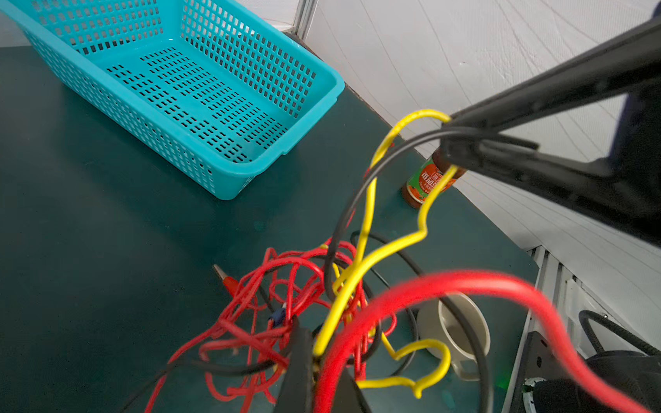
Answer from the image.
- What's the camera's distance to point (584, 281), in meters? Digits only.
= 0.536
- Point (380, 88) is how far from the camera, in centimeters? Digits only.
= 61.8
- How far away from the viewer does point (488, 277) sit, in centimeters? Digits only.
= 7.3
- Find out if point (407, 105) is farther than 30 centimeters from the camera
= Yes
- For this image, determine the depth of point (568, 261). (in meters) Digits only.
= 0.538
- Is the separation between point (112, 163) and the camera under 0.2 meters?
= No
